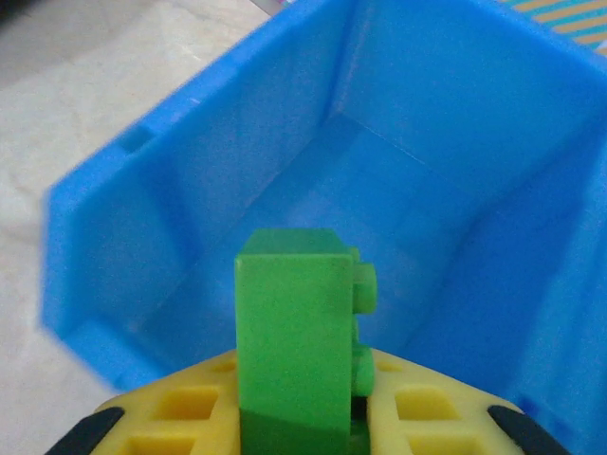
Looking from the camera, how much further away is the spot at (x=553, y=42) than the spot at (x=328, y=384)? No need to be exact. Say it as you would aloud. eleven centimetres
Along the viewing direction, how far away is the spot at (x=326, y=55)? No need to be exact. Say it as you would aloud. twenty-one centimetres
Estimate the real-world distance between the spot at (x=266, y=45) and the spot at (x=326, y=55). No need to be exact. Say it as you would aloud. seven centimetres
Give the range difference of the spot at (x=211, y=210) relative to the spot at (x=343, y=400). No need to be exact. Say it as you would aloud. thirteen centimetres
